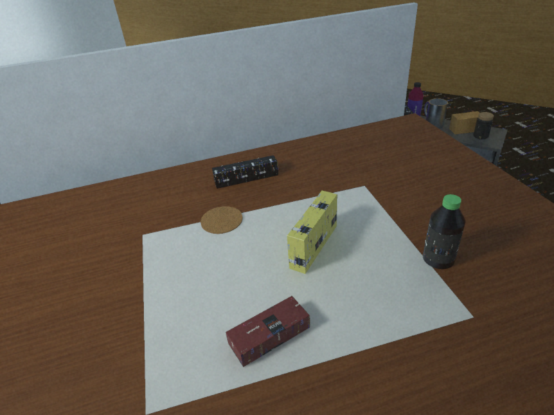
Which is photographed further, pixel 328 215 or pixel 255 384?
pixel 328 215

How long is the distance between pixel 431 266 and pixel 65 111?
1000mm

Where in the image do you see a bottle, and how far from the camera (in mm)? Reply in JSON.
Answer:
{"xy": [444, 234], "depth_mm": 759}

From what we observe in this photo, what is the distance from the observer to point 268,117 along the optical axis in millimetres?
1306

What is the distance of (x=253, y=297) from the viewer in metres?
0.787

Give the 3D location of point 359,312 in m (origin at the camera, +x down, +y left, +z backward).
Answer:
(0.191, -0.149, -0.740)

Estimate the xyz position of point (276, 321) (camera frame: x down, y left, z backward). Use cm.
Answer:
(19.4, 0.1, -69.6)

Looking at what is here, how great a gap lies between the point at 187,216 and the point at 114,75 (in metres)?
0.439

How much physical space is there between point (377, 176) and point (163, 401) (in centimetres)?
74.6

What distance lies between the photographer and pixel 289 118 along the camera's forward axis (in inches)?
52.46

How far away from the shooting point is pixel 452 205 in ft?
2.414

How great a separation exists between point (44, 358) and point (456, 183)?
975 millimetres

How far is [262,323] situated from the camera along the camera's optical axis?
69.5 centimetres

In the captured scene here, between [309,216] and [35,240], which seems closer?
[309,216]

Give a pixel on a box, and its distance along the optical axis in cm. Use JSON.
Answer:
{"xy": [312, 232], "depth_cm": 80.1}

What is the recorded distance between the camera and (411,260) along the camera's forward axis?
2.742 ft

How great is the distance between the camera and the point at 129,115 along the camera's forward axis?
1.164m

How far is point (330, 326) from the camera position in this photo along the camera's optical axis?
2.368 feet

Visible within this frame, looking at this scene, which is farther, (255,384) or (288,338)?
(288,338)
